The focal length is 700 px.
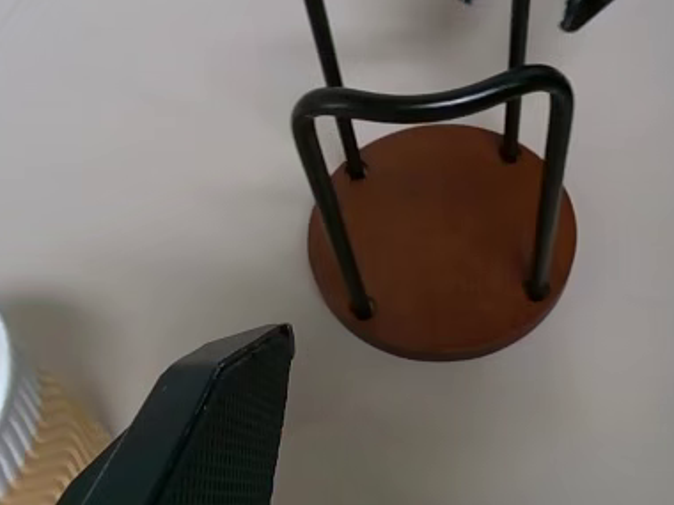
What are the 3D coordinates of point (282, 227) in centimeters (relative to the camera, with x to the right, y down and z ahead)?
(-2.0, -1.0, 27.3)

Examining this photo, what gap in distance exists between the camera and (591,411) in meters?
0.223

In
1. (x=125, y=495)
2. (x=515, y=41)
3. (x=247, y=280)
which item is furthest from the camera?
(x=247, y=280)

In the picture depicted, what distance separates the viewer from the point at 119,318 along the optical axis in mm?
265

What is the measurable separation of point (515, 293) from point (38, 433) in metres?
0.145

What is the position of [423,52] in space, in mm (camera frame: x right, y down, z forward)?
(37, -86, 299)

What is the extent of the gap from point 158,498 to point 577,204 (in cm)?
22.5

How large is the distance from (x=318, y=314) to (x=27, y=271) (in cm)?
11.5

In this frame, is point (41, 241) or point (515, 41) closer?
point (515, 41)

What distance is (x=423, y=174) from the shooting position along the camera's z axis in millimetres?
258

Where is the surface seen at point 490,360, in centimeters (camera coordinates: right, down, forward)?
(5.3, 3.7, 23.7)

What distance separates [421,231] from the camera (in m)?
0.246

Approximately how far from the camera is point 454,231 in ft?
0.800

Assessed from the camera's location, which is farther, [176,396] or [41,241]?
[41,241]

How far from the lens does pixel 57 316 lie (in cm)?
27.0

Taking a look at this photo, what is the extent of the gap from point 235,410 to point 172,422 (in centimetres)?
1.1

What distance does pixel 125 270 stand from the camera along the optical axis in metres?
0.275

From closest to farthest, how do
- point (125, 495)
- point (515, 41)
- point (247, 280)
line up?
point (125, 495) < point (515, 41) < point (247, 280)

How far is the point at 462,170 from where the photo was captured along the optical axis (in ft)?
0.839

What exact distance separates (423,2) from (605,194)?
122 mm

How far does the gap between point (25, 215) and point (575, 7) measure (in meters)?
0.225

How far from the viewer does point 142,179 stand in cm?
29.4

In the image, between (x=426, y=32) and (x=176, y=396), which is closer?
(x=176, y=396)
